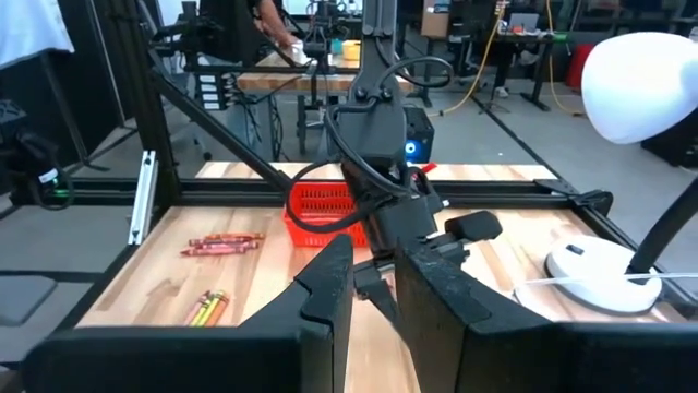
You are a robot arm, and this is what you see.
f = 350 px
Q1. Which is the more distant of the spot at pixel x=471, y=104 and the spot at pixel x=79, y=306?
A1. The spot at pixel x=471, y=104.

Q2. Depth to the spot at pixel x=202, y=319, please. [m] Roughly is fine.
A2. Approximately 0.4 m.

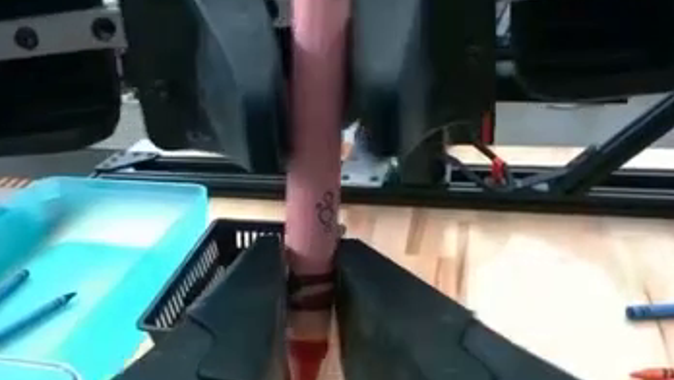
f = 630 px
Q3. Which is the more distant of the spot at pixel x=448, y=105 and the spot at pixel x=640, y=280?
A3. The spot at pixel x=640, y=280.

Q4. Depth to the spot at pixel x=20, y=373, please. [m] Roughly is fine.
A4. Approximately 0.3 m.

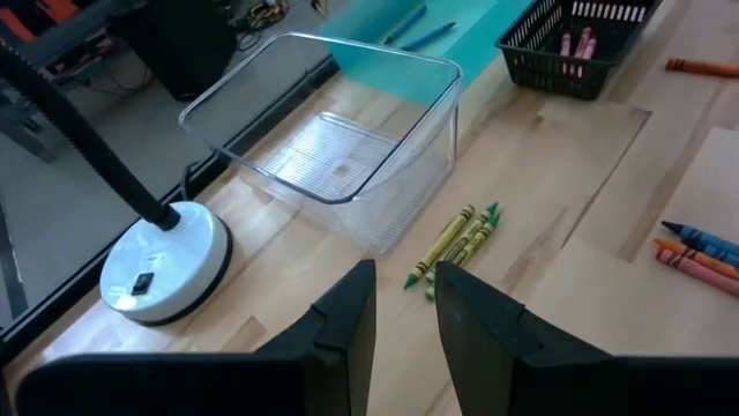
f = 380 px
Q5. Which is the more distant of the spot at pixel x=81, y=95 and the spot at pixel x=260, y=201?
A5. The spot at pixel x=81, y=95.

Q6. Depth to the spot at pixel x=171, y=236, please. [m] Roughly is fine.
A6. Approximately 0.4 m.

